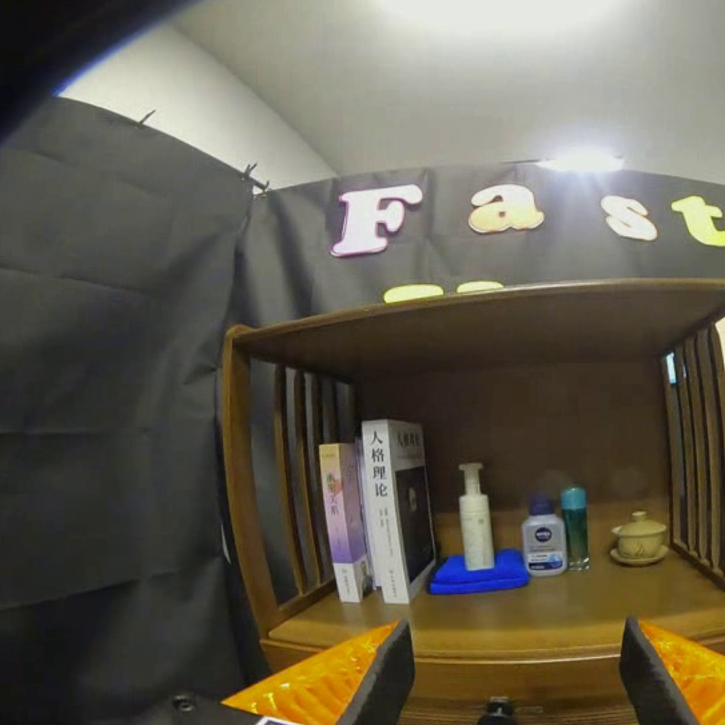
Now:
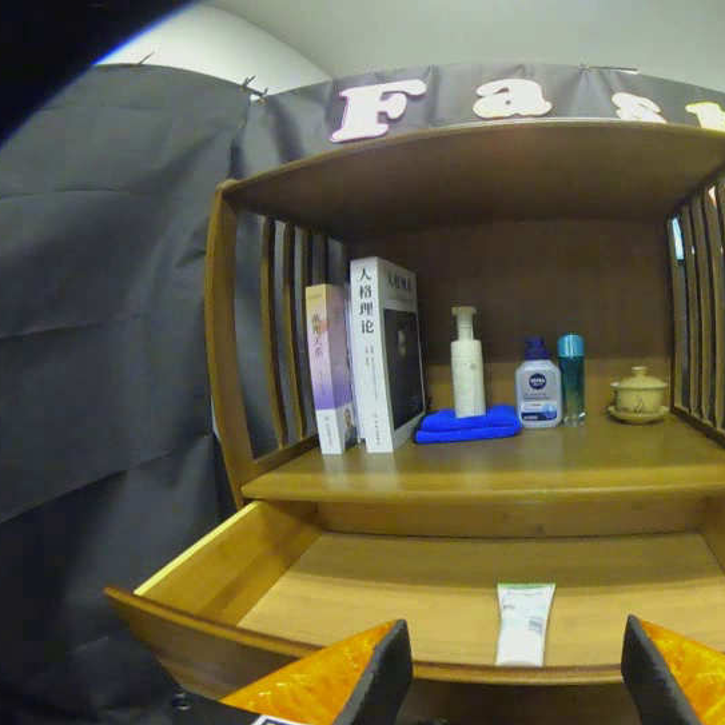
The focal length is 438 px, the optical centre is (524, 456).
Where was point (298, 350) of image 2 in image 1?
[313, 497]
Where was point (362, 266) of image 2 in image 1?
[373, 429]
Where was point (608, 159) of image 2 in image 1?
[604, 315]
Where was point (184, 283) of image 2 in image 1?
[194, 403]
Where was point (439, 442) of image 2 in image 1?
[452, 594]
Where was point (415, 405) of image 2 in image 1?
[427, 554]
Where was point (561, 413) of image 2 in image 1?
[566, 560]
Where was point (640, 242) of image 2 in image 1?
[637, 381]
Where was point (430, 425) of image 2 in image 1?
[443, 577]
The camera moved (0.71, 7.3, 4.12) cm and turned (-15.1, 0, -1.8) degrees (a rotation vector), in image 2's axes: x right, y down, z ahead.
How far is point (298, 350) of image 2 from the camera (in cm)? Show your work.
In image 1: (313, 497)
Lens distortion: too large to triangulate
Depth ~ 49.9 cm
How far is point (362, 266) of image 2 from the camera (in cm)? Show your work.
In image 1: (373, 429)
Lens distortion: too large to triangulate
Depth ~ 43.9 cm
